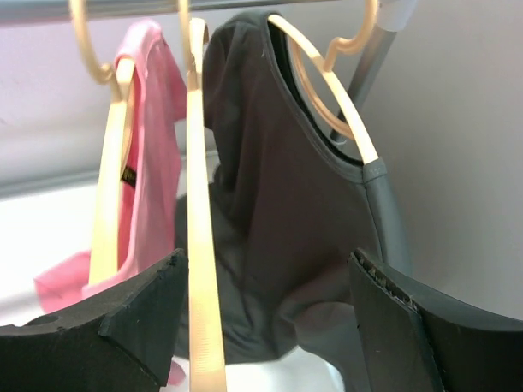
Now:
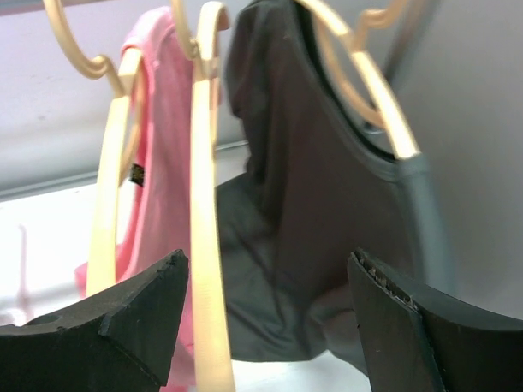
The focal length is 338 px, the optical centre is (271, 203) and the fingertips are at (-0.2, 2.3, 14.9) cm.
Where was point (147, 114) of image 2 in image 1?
[138, 119]
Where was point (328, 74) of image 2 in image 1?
[300, 91]
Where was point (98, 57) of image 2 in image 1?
[105, 65]
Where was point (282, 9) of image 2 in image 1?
[259, 31]
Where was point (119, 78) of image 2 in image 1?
[118, 84]
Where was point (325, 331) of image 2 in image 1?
[296, 327]
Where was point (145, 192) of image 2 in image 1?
[137, 194]
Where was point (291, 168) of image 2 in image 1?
[263, 175]
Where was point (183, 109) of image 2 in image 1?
[163, 117]
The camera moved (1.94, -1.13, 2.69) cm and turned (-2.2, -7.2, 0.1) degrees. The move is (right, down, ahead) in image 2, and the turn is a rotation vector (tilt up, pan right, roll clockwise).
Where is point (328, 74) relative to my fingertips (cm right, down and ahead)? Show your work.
In image 1: (300, 91)
Lens distortion: small
With the camera's turn undone = (300, 91) rotated by (2.2, 7.2, -0.1) degrees = (344, 74)
Parallax in x = 344 - 328 = 16 px
Pixels from centre = 344 - 271 = 73 px
Depth = (focal length · move right - pixels from centre · move ahead) / parallax = (338 · 1.94 - 73 · 2.69) / 16 = (655.72 - 196.37) / 16 = 459.35 / 16 = 28.7 cm
Right of the camera = (x - centre x) · depth / focal length = (328 - 271) · 28.7 / 338 = 4.8 cm
Down from the camera = (y - centre y) · depth / focal length = (74 - 203) · 28.7 / 338 = -11.0 cm
From the fingertips = (right, down, depth) - fingertips = (4.8, -11.0, 28.7) - (-0.2, 2.3, 14.9) = (5.0, -13.3, 13.8) cm
If I closed now, would that point be between the fingertips? no
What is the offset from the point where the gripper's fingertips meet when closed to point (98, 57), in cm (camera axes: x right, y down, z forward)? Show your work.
In image 1: (105, 65)
Lens distortion: small
With the camera's turn undone = (105, 65) rotated by (2.2, 7.2, -0.1) degrees = (153, 57)
Parallax in x = 153 - 98 = 55 px
Pixels from centre = 153 - 271 = -118 px
Depth = (focal length · move right - pixels from centre · move ahead) / parallax = (338 · 1.94 - (-118) · 2.69) / 55 = (655.72 - (-317.42)) / 55 = 973.14 / 55 = 17.7 cm
Right of the camera ≈ -9.2 cm
Down from the camera ≈ -7.7 cm
From the fingertips = (right, down, depth) - fingertips = (-9.2, -7.7, 17.7) - (-0.2, 2.3, 14.9) = (-9.0, -10.0, 2.8) cm
If I closed now, would that point be between the fingertips? no
